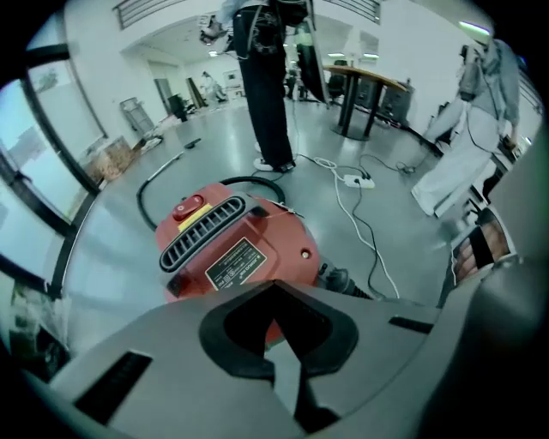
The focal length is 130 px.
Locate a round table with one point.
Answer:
(364, 87)

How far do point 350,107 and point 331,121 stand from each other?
0.535 metres

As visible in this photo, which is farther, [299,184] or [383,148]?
[383,148]

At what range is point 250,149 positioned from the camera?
3.711 feet

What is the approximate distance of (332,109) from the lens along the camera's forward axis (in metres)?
2.155

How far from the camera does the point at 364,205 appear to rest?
72.7cm

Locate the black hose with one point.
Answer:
(141, 202)

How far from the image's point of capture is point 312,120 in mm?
1625

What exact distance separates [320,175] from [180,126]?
3106 millimetres

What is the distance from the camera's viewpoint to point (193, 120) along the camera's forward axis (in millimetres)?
2183

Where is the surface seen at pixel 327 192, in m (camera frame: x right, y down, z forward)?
(0.343, -0.164, 0.792)

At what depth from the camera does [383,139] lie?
54.07 inches

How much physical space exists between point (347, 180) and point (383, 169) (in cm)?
52.1

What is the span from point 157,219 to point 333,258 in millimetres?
1117

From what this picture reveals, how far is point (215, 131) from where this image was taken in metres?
1.529

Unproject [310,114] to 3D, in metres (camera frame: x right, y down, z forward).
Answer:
(0.637, -1.772, 1.834)

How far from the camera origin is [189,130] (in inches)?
69.73

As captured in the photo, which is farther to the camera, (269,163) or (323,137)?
(323,137)

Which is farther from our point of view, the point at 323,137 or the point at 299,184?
the point at 323,137
